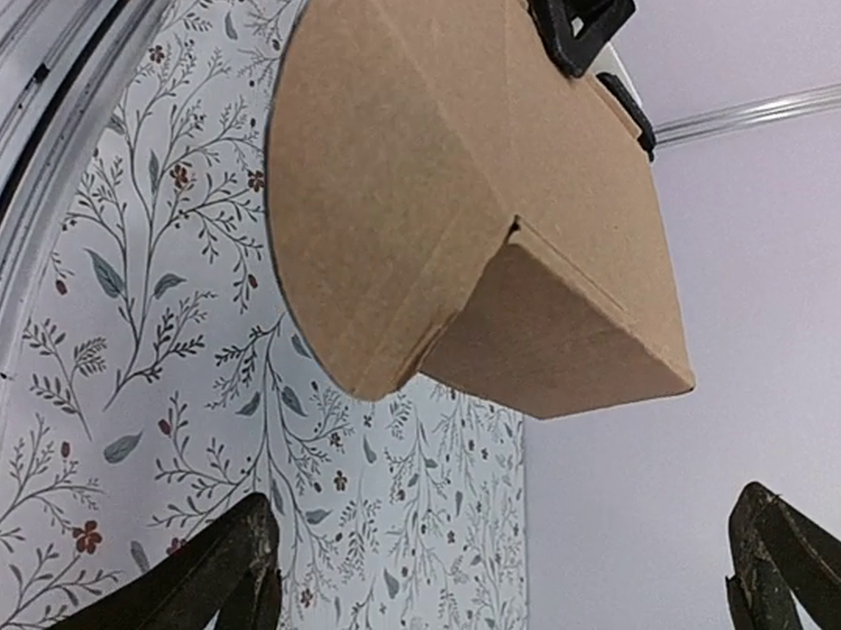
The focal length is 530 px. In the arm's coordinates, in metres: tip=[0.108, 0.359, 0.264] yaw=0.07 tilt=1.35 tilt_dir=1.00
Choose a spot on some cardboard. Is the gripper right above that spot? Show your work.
Cardboard: at (468, 233)
Going straight down, the gripper lands at: (16, 452)
Gap right in the image ≈ -0.030 m, ignoring height (the point only appears right of the landing spot because of the viewpoint)
Gap up in the image ≈ 0.047 m
Image right, in the arm's axes = (cos(yaw), sin(yaw)) = (cos(0.07), sin(0.07)) = (0.998, 0.070)
Image up, in the arm's axes = (-sin(yaw), cos(yaw)) = (-0.070, 0.998)
Move = gap right * image right + gap up * image up = -0.030 * (0.998, 0.070) + 0.047 * (-0.070, 0.998) = (-0.033, 0.045) m
New position = tip + move = (0.108, 0.359) + (-0.033, 0.045) = (0.075, 0.404) m
Length of the move = sqrt((-0.033)^2 + 0.045^2) = 0.056 m
Lined up (within 0.02 m)? 0.056 >= 0.02, so no
